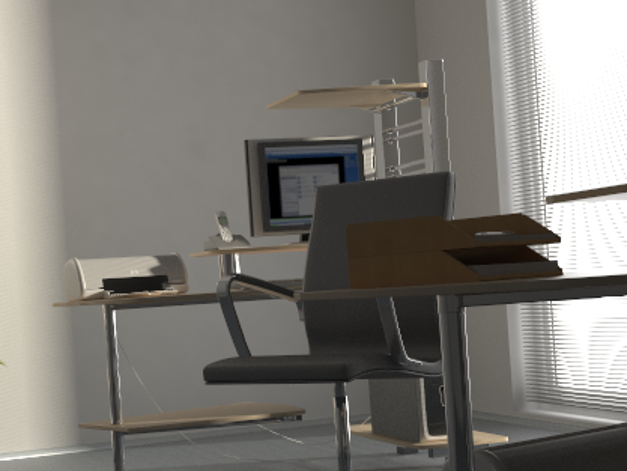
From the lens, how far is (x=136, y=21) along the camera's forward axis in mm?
6669

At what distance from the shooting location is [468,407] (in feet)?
7.15

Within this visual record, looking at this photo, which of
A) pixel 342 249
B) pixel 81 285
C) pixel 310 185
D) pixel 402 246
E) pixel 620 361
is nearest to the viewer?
pixel 402 246

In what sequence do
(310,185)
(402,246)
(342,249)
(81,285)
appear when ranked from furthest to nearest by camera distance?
1. (310,185)
2. (81,285)
3. (342,249)
4. (402,246)

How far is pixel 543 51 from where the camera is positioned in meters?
6.15

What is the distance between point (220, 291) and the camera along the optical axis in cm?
384

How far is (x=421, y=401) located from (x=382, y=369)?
4.11 feet

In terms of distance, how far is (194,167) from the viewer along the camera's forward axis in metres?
6.73

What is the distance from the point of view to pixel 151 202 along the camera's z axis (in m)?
6.64

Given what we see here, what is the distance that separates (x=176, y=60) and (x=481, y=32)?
5.00 feet

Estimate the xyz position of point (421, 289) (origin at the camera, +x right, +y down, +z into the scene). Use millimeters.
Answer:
(171, 86, 2100)

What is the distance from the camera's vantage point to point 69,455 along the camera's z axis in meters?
6.31

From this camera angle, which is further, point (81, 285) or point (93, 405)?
point (93, 405)

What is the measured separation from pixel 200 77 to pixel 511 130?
5.22 feet

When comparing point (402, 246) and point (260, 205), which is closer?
point (402, 246)

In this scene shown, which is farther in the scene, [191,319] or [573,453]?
[191,319]

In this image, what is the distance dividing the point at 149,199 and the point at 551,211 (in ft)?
6.46

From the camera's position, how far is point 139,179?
21.8ft

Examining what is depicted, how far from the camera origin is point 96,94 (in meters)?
6.58

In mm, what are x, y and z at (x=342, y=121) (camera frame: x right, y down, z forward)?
(151, -598, 7020)

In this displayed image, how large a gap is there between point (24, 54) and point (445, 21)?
212 centimetres

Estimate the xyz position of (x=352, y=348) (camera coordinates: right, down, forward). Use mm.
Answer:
(118, 341, 4019)

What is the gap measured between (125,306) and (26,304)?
1.75 metres
